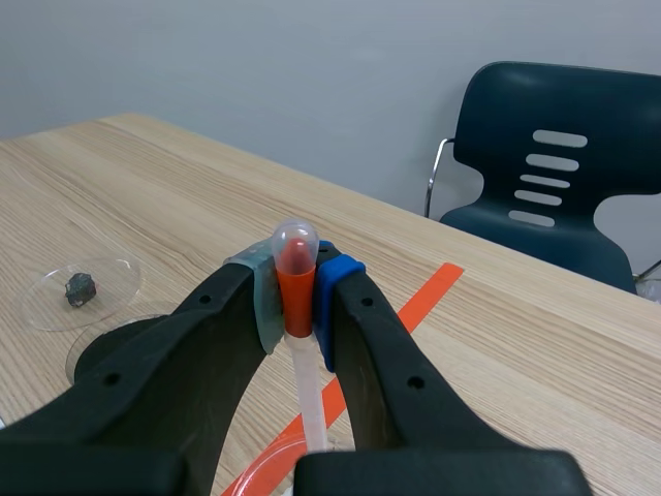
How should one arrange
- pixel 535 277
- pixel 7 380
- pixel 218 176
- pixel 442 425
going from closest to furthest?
pixel 442 425
pixel 7 380
pixel 535 277
pixel 218 176

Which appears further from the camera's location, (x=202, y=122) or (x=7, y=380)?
(x=202, y=122)

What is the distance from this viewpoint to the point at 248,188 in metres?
0.51

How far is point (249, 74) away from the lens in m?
0.97

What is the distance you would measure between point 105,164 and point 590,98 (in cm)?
90.9

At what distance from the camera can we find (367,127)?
3.446 feet

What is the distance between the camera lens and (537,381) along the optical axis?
281mm

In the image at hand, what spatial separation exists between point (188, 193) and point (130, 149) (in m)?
0.19

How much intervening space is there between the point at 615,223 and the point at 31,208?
1.27 metres

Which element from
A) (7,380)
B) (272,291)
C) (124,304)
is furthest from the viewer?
(124,304)

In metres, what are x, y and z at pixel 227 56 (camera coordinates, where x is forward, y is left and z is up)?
(0.939, 0.256, 0.443)

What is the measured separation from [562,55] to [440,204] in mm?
462

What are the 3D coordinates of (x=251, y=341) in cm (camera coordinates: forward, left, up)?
(9.8, 2.1, -2.3)

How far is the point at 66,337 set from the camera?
0.30m

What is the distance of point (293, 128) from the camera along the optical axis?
1062 mm

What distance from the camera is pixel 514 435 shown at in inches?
9.73

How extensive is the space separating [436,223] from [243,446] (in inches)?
12.06

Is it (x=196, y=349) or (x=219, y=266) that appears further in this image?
(x=219, y=266)

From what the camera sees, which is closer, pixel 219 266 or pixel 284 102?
pixel 219 266

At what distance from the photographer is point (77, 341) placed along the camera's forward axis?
29.9cm

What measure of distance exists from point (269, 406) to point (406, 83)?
2.949 feet

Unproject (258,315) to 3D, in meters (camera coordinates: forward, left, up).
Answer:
(0.101, 0.019, -0.017)

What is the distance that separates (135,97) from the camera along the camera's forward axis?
0.98m
